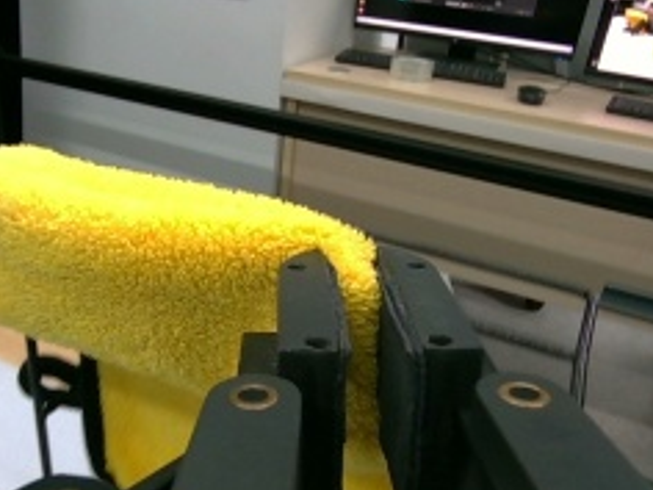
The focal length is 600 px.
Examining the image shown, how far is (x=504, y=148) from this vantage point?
129.6cm

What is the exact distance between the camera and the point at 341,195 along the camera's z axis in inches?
60.88

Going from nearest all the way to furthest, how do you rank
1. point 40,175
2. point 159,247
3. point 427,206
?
point 159,247 < point 40,175 < point 427,206

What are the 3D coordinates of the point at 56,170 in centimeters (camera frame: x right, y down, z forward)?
(-7.1, -2.0, 15.5)

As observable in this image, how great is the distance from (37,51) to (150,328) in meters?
1.87

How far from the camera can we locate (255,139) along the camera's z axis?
1.54 meters

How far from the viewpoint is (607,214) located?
4.234ft

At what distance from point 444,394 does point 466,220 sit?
1392mm

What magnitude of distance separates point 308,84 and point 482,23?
0.54 meters

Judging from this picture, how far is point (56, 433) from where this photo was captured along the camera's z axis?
0.48 metres

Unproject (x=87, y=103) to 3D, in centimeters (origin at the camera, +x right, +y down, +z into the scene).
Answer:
(-69.9, -41.2, 172.8)

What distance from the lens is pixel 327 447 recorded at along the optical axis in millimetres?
77

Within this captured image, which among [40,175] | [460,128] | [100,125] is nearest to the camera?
[40,175]

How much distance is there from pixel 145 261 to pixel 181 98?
45.90 inches

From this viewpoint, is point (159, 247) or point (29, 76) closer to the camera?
point (159, 247)

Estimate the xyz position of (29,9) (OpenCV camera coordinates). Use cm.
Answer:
(-84.4, -66.7, 167.2)

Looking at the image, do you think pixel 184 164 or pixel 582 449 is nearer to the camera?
pixel 582 449

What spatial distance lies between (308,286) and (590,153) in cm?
126.1

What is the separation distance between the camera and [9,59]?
4.609 feet

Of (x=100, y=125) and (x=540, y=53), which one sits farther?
(x=100, y=125)

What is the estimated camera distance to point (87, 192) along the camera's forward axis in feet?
0.47

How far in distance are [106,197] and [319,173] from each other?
141.9 cm

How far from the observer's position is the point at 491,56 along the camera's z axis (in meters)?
1.70
